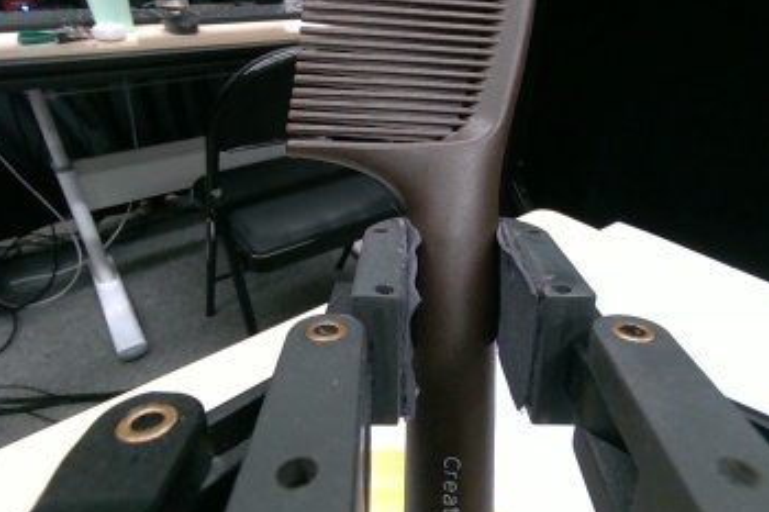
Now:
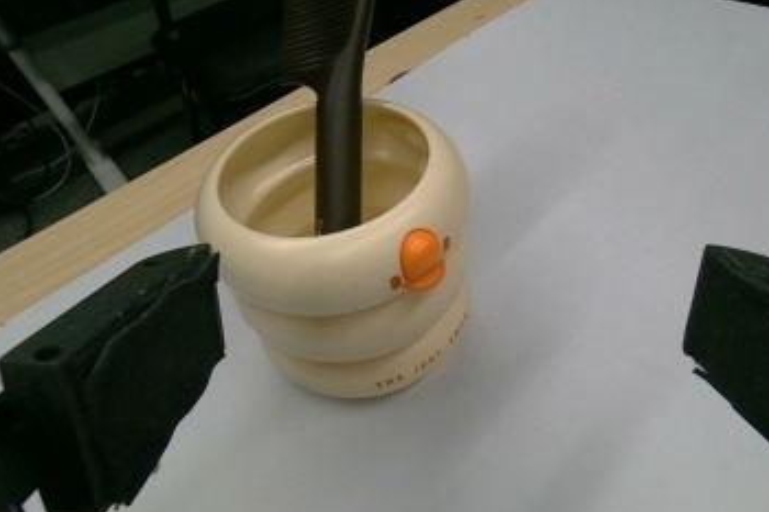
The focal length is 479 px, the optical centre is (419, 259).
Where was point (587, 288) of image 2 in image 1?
out of view
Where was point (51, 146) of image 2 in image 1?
[65, 254]
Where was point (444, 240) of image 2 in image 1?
out of view
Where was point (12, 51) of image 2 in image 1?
[61, 172]
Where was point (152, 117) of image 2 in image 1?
[171, 241]
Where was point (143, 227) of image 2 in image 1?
hidden
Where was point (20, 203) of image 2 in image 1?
[13, 307]
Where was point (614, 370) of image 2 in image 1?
out of view
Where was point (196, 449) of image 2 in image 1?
out of view
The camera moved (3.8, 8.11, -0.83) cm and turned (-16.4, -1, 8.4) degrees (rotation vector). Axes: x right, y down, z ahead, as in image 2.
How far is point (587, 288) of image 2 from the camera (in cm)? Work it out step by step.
Match in image 1: out of view, so can't triangulate
Estimated depth ≈ 24.3 cm
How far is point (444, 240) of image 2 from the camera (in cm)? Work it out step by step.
Match in image 1: out of view, so can't triangulate
Estimated depth ≈ 16.0 cm
